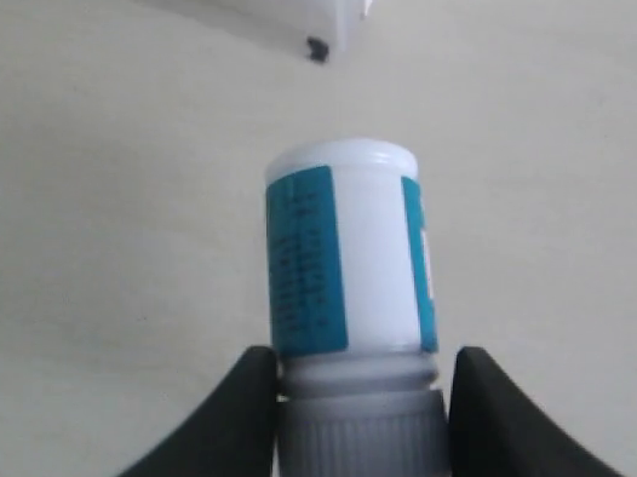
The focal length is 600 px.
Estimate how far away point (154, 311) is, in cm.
18.5
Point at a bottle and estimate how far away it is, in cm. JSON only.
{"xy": [362, 431], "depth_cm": 10.0}
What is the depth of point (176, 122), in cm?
20.2
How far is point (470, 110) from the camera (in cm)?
20.6
